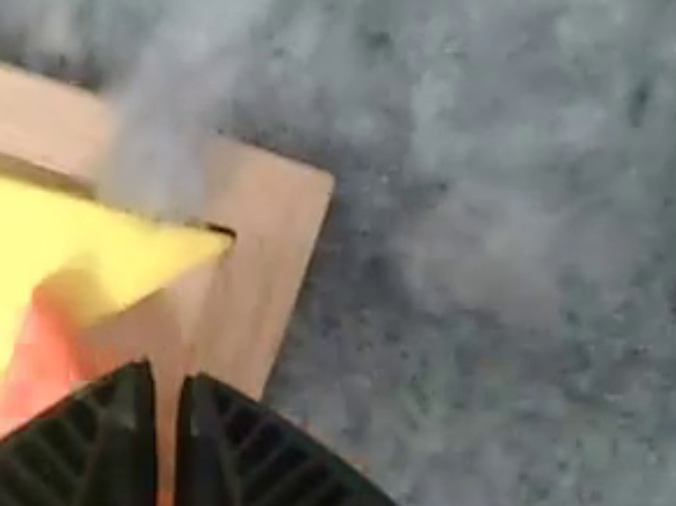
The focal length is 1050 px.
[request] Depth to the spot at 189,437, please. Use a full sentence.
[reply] The depth of the spot at 189,437 is 116 mm.
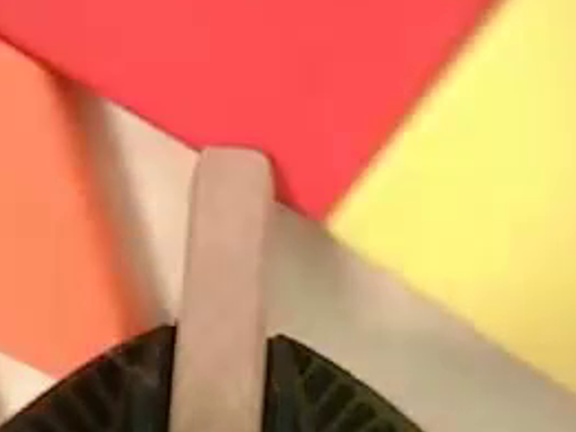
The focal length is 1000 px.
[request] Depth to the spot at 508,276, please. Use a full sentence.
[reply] The depth of the spot at 508,276 is 124 mm.
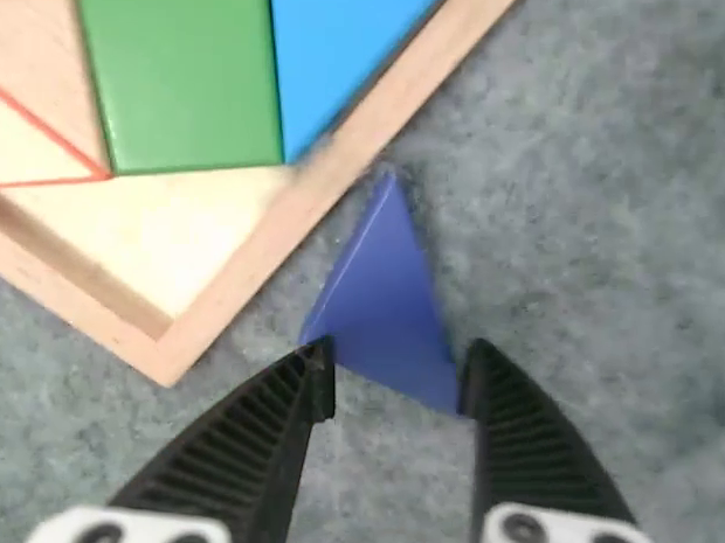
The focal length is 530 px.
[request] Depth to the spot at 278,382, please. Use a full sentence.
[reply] The depth of the spot at 278,382 is 108 mm.
